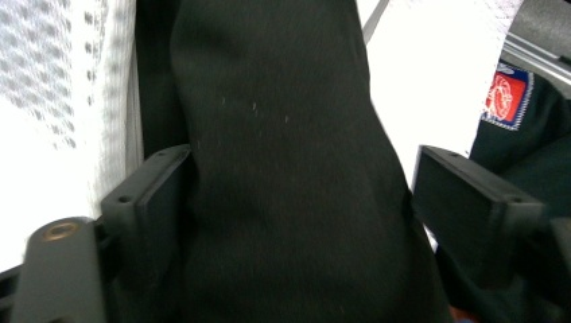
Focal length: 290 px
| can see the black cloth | Yes. |
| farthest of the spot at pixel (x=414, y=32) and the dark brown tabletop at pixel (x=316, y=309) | Not in the image. |
